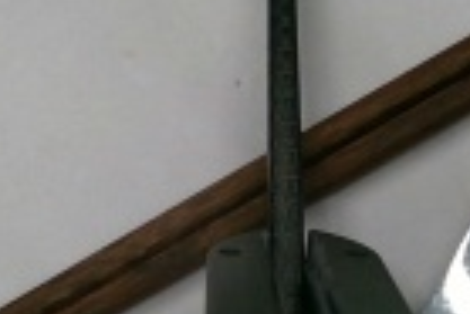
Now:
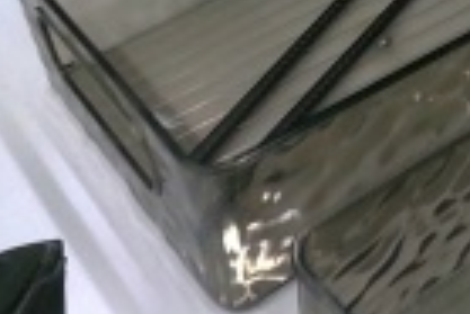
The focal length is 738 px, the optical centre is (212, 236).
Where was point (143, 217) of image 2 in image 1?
out of view
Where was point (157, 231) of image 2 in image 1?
out of view
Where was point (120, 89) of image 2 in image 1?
out of view
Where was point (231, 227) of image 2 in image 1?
out of view
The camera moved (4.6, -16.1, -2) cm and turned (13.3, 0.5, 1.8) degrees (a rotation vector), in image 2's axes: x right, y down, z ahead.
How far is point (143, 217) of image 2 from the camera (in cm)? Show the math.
In image 1: out of view, so can't triangulate
Depth by eye ≈ 28.0 cm
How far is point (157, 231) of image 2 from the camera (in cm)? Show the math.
In image 1: out of view, so can't triangulate
Depth by eye ≈ 27.5 cm
